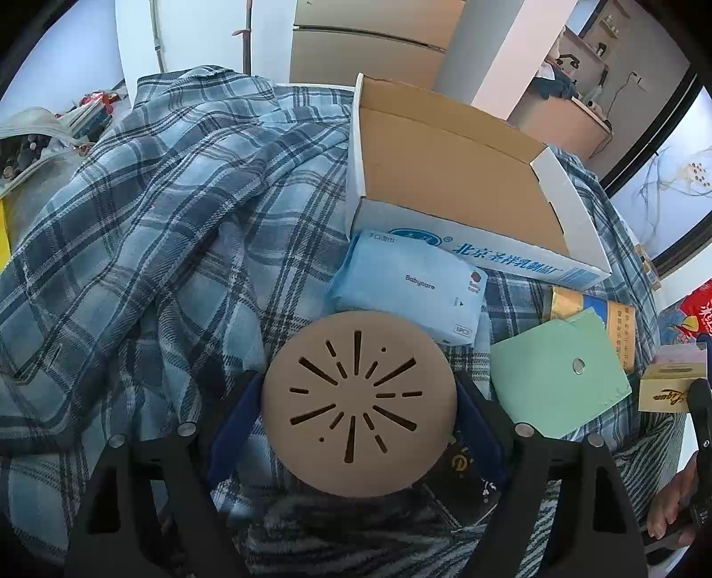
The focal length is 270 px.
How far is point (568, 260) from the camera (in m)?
0.152
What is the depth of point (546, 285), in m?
0.189
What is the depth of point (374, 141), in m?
0.205
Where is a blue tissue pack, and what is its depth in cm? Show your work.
Pixel: (406, 278)
Opposite edges: (342, 263), (481, 308)
Span in the image = sqrt((481 - 342)^2 + (308 - 263)^2) = 146 px
Actual span: about 7.4 cm
Distance from the camera = focal length * actual span / span in the image = 270 * 7.4 / 146 = 13.7 cm
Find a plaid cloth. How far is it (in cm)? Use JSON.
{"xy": [194, 241], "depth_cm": 11.7}
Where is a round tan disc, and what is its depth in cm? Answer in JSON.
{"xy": [359, 398], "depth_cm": 9.8}
